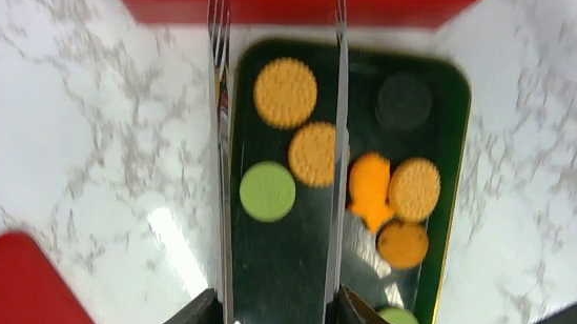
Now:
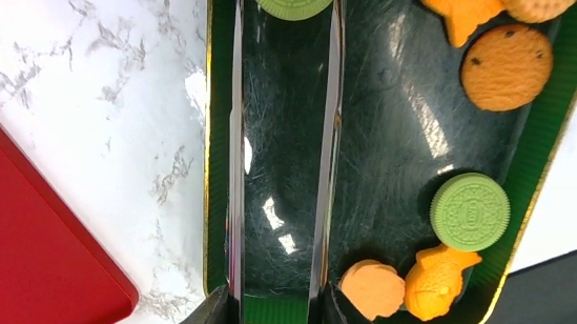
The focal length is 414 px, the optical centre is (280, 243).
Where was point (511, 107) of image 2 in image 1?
[410, 266]
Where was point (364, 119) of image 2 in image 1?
[320, 276]
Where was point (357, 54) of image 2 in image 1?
[313, 238]
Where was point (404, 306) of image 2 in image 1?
out of view
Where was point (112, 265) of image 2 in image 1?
out of view
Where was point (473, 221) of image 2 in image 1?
out of view
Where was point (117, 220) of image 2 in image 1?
out of view
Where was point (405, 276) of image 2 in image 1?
out of view
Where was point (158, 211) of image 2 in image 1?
out of view
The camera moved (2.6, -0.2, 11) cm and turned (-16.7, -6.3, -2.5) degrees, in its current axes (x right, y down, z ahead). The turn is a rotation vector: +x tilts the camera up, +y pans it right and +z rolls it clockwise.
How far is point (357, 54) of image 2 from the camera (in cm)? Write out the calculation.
Match in image 1: (313, 238)
Lens distortion: small
With the camera's turn undone = (313, 238) rotated by (16.7, 6.3, 2.5) degrees = (365, 115)
Parallax in y = 115 - 54 = 61 px
Pixels from centre = 115 - 243 = -128 px
Depth = (focal length * move down - pixels from centre * move ahead) / parallax = (414 * (-0.2) - (-128) * 11) / 61 = (-82.8 - (-1408)) / 61 = 1325.2 / 61 = 21.7 cm
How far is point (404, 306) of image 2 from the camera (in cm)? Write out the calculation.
Match in image 1: out of view, so can't triangulate
Depth by eye: about 28.0 cm
